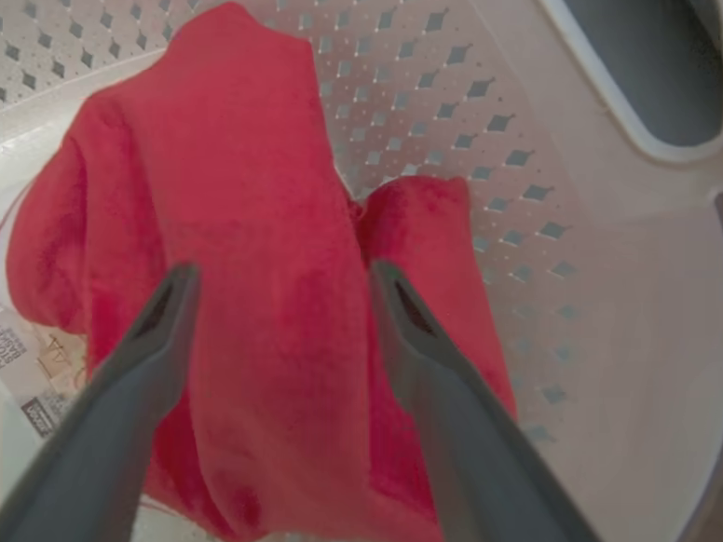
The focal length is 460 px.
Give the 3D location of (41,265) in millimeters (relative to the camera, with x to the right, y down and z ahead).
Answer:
(-108, -1, 141)

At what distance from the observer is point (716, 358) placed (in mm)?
113

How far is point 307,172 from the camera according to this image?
0.412 feet

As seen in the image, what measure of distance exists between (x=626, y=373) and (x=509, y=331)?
0.04 metres

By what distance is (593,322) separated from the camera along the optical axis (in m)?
0.14

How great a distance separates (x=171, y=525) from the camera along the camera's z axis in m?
0.17

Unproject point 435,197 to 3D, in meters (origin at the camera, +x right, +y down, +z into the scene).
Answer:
(0.025, -0.025, 0.160)

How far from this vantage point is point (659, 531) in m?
0.10

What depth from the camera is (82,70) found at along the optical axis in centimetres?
17.8

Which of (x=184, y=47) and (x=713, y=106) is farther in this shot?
(x=713, y=106)

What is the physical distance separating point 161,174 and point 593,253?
122 mm

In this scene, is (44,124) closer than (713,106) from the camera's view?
Yes

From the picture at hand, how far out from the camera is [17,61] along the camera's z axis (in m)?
0.15

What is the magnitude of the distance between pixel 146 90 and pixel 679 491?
0.558 ft

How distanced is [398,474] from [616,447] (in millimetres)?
53

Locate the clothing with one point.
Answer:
(225,153)

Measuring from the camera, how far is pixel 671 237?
0.12 m
